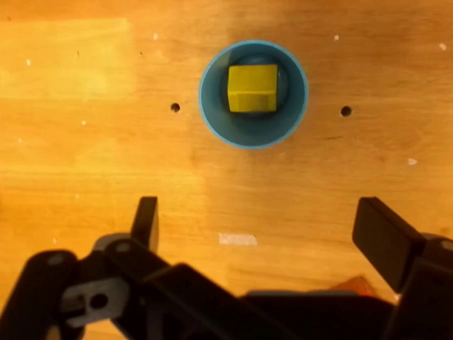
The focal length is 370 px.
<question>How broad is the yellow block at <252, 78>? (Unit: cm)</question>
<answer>4.3 cm</answer>
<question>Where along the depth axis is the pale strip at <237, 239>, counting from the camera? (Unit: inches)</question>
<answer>16.3 in</answer>
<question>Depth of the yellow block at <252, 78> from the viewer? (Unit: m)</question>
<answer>0.321 m</answer>
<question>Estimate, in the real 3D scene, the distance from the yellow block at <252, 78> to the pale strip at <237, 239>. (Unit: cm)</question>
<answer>18.2 cm</answer>
